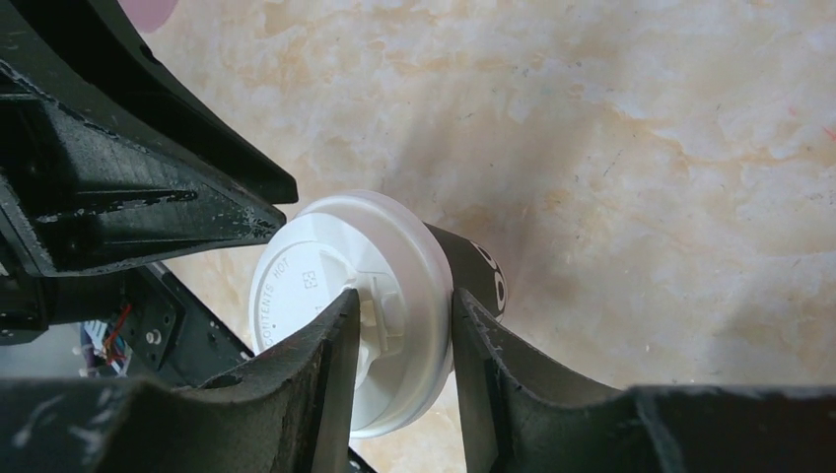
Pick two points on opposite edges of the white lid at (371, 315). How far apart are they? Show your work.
Actual size: about 8.2 cm
Edge pixels: (277, 233), (444, 380)
Size in the image = sqrt((444 - 277)^2 + (380 - 233)^2) = 222 px
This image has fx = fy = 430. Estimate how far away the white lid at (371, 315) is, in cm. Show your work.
Distance = focal length * actual size / size in the image = 430 * 8.2 / 222 = 15.9 cm
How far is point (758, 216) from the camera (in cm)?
18.7
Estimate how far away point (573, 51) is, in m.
0.23
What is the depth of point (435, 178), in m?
0.26
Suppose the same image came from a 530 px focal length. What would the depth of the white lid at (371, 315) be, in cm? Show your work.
Distance = focal length * actual size / size in the image = 530 * 8.2 / 222 = 19.6 cm
